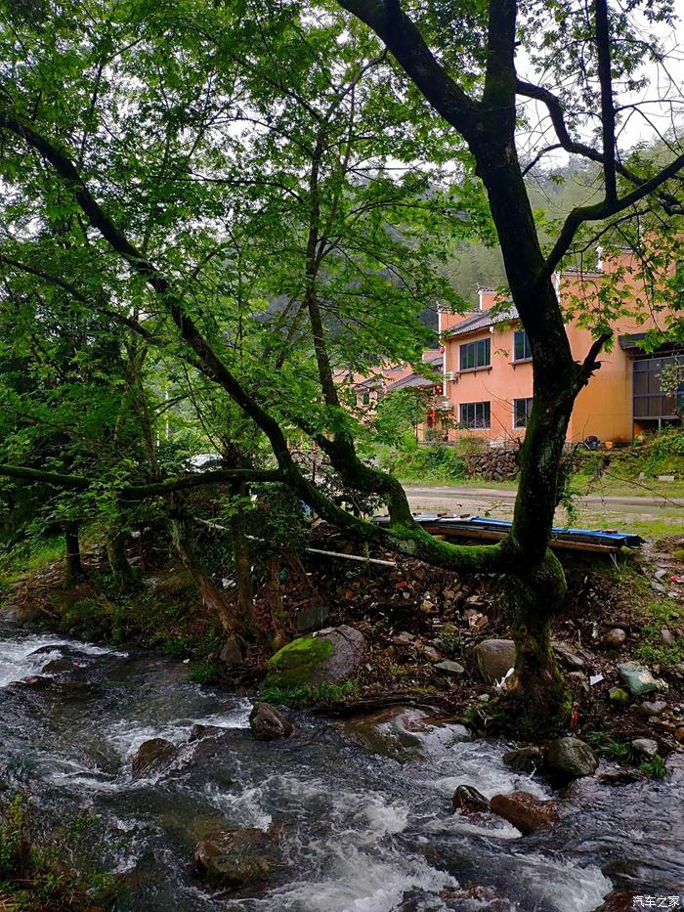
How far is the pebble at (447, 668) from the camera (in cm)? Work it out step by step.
Opposite edges: (435, 663), (464, 672)
True size ≈ 40.6 cm
Apparent size = sqrt((464 - 435)^2 + (672 - 663)^2) = 30 px
Focal length ≈ 540 px
Distance from the camera = focal length * true size / apparent size = 540 * 40.6 / 30 = 730.8 cm
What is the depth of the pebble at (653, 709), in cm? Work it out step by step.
Opposite edges: (639, 709), (667, 708)
True size ≈ 30.5 cm
Apparent size = sqrt((667 - 639)^2 + (709 - 708)^2) = 28 px
Distance from the camera = focal length * true size / apparent size = 540 * 30.5 / 28 = 588.2 cm
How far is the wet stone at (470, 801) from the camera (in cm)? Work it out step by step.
Opposite edges: (452, 800), (488, 800)
True size ≈ 34.1 cm
Apparent size = 488 - 452 = 36 px
Distance from the camera = focal length * true size / apparent size = 540 * 34.1 / 36 = 511.5 cm
